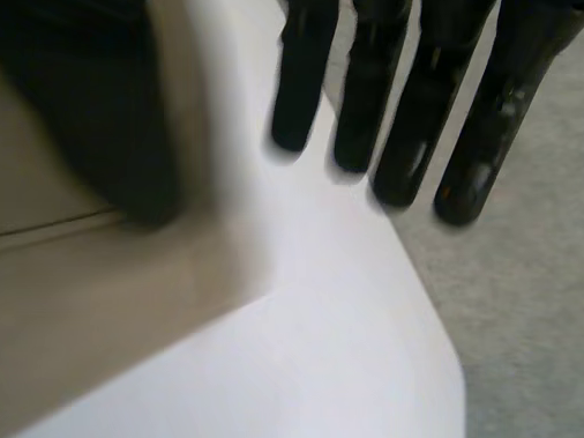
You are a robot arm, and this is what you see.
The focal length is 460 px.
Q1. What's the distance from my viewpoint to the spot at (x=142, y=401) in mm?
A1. 172

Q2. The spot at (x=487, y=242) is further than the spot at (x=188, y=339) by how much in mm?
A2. 353

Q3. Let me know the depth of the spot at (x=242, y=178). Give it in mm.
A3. 308

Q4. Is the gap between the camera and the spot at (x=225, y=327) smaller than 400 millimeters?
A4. yes

